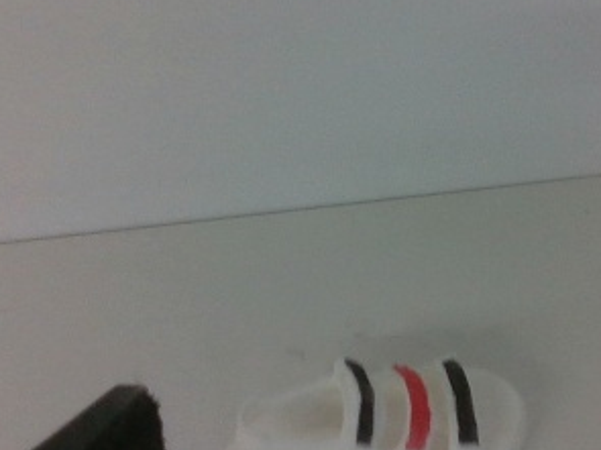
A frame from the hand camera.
Please tell me the depth of the shoe @ (381,430) as seen from the camera. I need it in millimeters. No need to be exact. Format: JSON
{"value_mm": 392}

Taking 200 millimetres as the threshold, is point (237,332) beyond it from the camera? Format: JSON
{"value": true}

What's the length of the vector from point (11,227) to point (92,235) in millimeters? No need to be exact. Format: JSON
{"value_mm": 47}

From the camera, how far is point (76,100) in millimeters? No need to be exact. Format: JSON
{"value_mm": 484}

Find the depth of point (11,227). I need it in millimeters. No need to be exact. Format: JSON
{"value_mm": 555}

